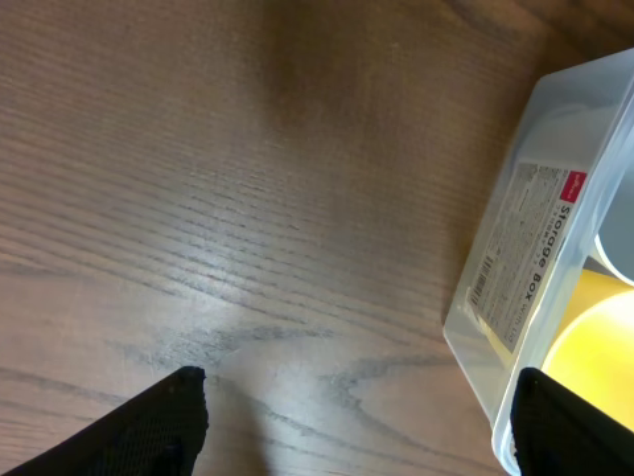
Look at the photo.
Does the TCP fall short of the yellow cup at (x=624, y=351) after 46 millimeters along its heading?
yes
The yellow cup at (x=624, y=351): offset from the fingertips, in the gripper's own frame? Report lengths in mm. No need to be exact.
right by 130 millimeters, then down by 66 millimeters, then forward by 89 millimeters
